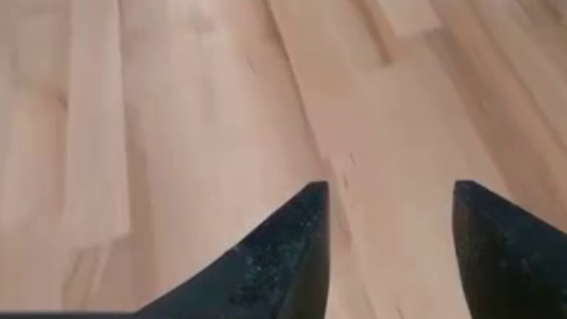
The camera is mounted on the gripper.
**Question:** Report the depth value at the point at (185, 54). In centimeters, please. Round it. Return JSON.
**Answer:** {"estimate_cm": 47}

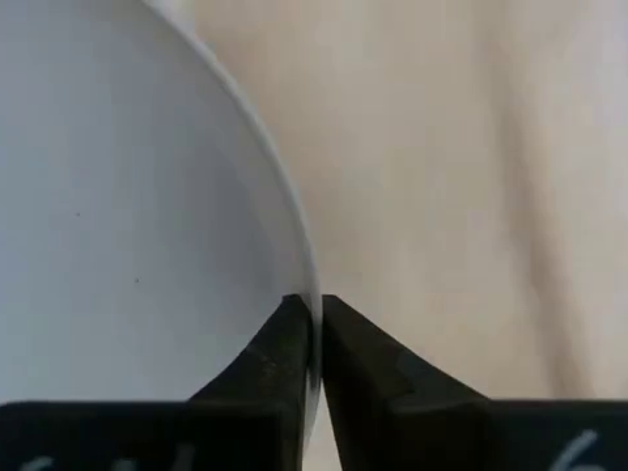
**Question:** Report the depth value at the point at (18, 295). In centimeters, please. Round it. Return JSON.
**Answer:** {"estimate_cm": 13}

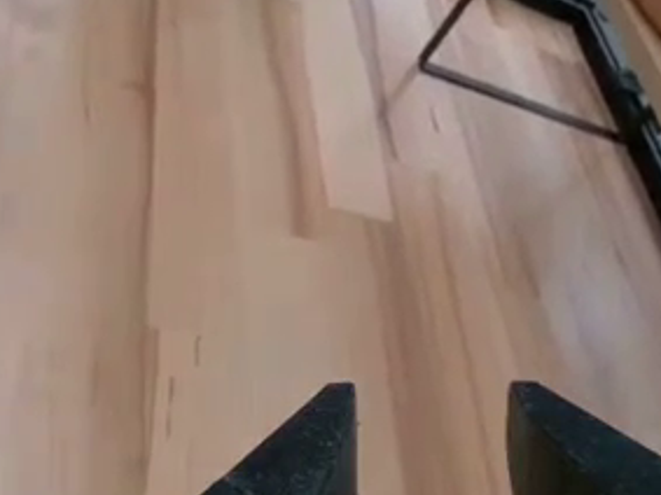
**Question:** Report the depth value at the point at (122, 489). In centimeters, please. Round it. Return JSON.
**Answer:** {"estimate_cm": 27}

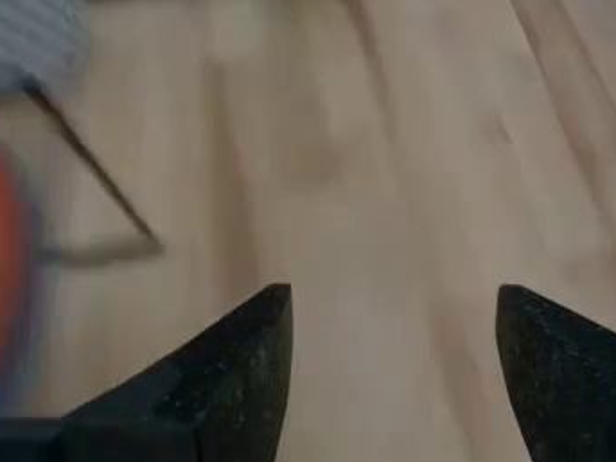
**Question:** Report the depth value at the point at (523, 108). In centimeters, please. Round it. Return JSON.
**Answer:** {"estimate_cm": 46}

